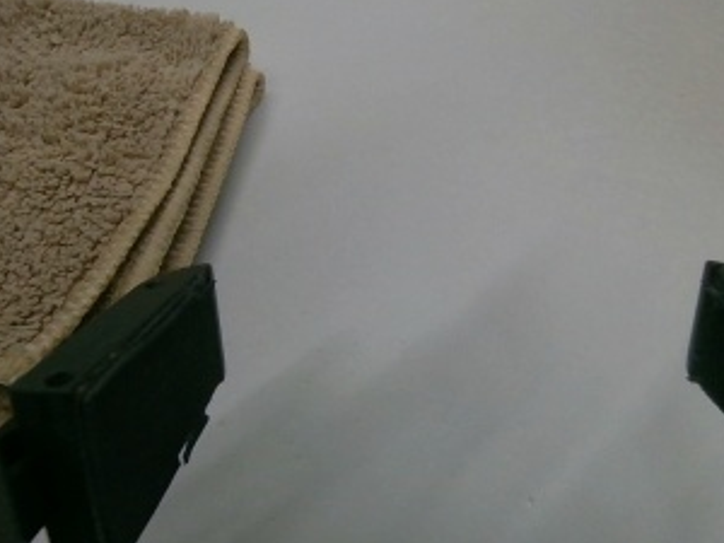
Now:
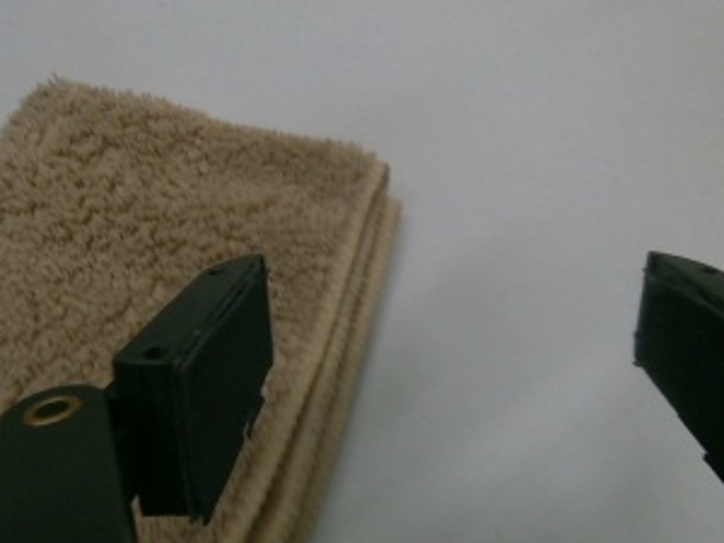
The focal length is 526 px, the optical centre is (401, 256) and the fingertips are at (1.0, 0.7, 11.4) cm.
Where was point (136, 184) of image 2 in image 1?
out of view
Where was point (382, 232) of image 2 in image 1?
[241, 94]
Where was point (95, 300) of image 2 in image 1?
out of view
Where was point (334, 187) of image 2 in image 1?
[190, 49]
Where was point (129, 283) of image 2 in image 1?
out of view
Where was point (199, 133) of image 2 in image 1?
[49, 7]
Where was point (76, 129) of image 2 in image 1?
out of view
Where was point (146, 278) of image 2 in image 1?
out of view
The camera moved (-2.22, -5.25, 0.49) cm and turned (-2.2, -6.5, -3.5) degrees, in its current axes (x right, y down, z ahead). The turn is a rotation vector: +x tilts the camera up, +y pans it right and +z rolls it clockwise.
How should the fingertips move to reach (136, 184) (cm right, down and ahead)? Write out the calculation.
In image 1: out of view, so can't triangulate
Estimated depth ~ 15.9 cm
Right of the camera = (x - centre x) * depth / focal length = (136 - 401) * 15.9 / 526 = -8.0 cm
Down from the camera = (y - centre y) * depth / focal length = (184 - 256) * 15.9 / 526 = -2.2 cm
Offset = (right, down, depth) - fingertips = (-8.0, -2.2, 15.9) - (1.0, 0.7, 11.4) = (-9.0, -2.9, 4.5) cm
If I closed now, would that point be between the fingertips? no
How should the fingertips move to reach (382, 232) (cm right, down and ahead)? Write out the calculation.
In image 1: (241, 94)
Lens distortion: small
Corrected for the turn = (241, 94) rotated by (2.2, 6.5, 3.5) degrees = (313, 69)
Shift in y = 69 - 232 = -163 px
Pixels from centre = 69 - 256 = -187 px
Depth = (focal length * move down - pixels from centre * move ahead) / shift = (526 * (-5.25) - (-187) * 0.49) / (-163) = (-2761.5 - (-91.63)) / (-163) = -2669.87 / (-163) = 16.4 cm
Right of the camera = (x - centre x) * depth / focal length = (382 - 401) * 16.4 / 526 = -0.6 cm
Down from the camera = (y - centre y) * depth / focal length = (232 - 256) * 16.4 / 526 = -0.7 cm
Offset = (right, down, depth) - fingertips = (-0.6, -0.7, 16.4) - (1.0, 0.7, 11.4) = (-1.6, -1.4, 5.0) cm
If I closed now, would that point be between the fingertips? no
